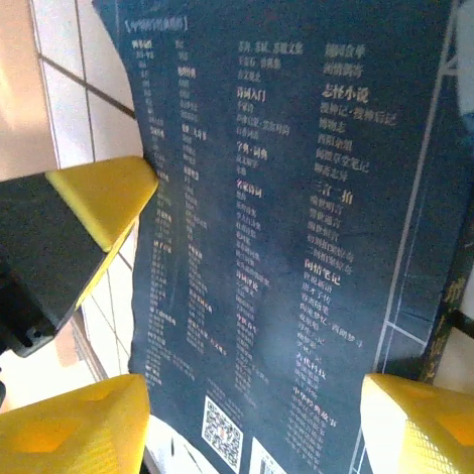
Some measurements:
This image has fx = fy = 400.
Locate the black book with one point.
(268, 222)

